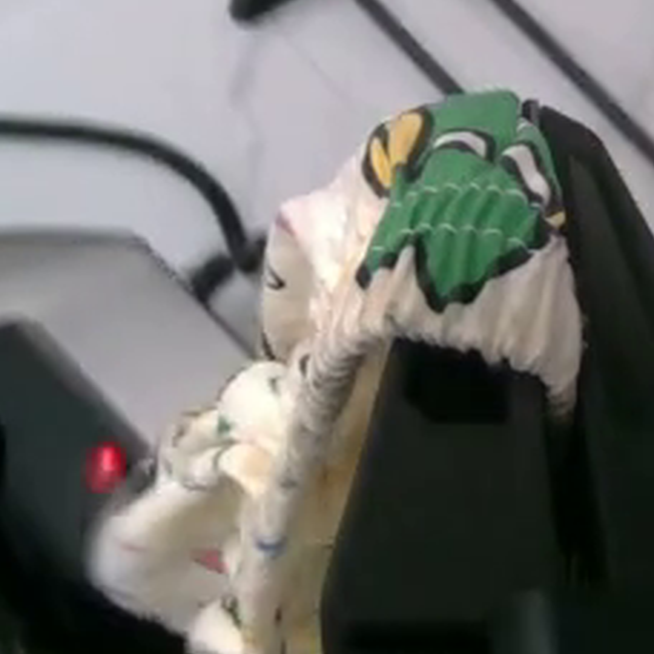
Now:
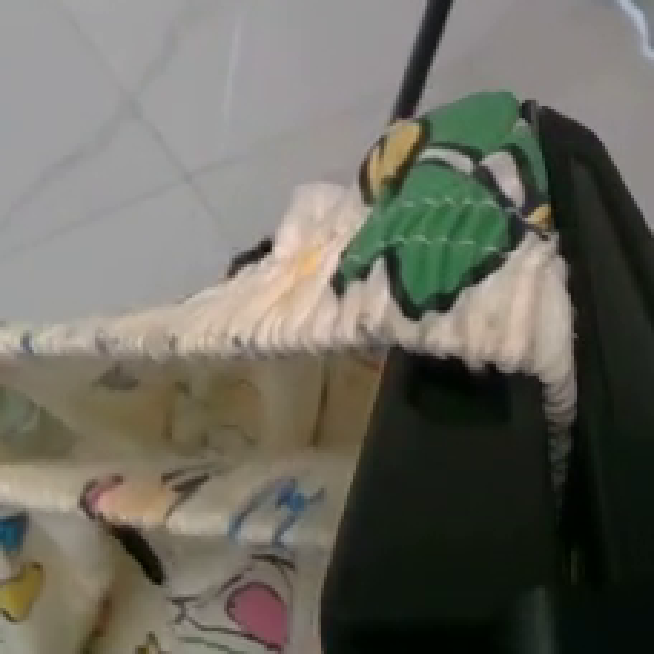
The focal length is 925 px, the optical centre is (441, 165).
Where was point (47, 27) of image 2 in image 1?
out of view
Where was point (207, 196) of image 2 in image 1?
out of view
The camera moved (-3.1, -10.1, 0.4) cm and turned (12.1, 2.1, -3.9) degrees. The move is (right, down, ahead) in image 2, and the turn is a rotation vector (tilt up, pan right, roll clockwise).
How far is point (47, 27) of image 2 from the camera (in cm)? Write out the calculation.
Same point in image 1: out of view, so can't triangulate
Estimated depth: about 122.5 cm
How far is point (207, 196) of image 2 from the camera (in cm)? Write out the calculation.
Same point in image 1: out of view, so can't triangulate
Estimated depth: about 113.8 cm
